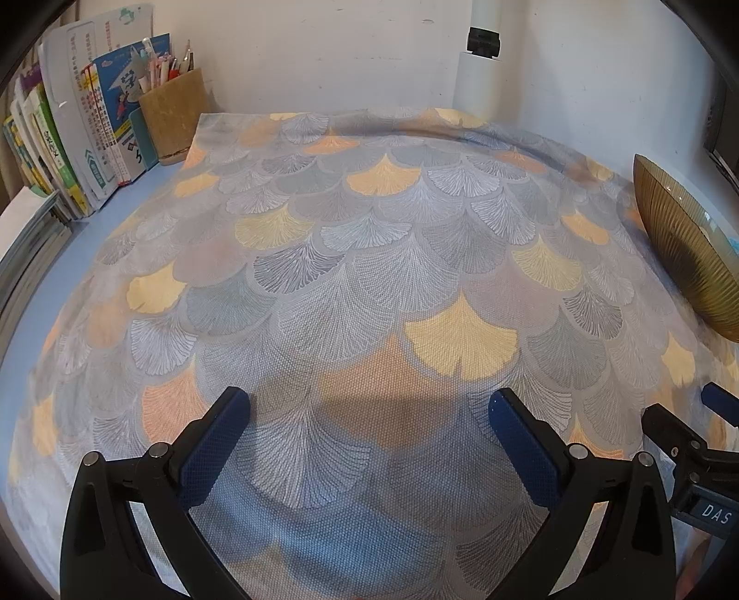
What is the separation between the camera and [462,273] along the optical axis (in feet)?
0.501

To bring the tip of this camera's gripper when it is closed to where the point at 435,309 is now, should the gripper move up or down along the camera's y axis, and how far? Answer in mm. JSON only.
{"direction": "up", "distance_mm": 34}

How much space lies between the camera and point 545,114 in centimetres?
24.9

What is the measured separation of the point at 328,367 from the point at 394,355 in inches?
1.18

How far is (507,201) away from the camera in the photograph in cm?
18.2

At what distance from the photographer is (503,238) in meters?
0.168

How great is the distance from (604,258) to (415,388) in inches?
7.76

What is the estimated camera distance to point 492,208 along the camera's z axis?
0.584 feet

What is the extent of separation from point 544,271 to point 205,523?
0.228 metres

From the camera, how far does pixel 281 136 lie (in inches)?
10.27

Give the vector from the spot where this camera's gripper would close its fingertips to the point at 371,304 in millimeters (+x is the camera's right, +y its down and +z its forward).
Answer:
(3, -36, 10)

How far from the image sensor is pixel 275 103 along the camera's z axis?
11.92 inches

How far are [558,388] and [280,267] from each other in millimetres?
164

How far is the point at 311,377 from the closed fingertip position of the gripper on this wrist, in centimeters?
2.7

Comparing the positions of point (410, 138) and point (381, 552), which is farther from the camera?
point (410, 138)

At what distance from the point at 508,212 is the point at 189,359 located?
0.723ft

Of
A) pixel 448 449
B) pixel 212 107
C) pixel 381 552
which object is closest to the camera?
pixel 381 552

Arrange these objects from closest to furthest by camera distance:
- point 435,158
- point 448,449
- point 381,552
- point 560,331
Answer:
point 381,552 < point 448,449 < point 560,331 < point 435,158

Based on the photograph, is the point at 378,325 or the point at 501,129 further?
the point at 501,129

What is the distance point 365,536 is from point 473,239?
0.547 feet

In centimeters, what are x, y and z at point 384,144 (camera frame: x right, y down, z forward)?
(1.7, -15.0, 23.0)

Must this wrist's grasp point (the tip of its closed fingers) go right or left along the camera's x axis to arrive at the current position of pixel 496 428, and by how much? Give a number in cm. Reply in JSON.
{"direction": "right", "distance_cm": 5.1}

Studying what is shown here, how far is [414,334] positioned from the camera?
0.430ft

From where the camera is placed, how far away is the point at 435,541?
0.077 metres

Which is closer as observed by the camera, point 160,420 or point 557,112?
point 160,420

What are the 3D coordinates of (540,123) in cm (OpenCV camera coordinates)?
(22.8, -24.2, 26.2)

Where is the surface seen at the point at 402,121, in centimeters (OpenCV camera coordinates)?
(3.5, -18.0, 22.9)
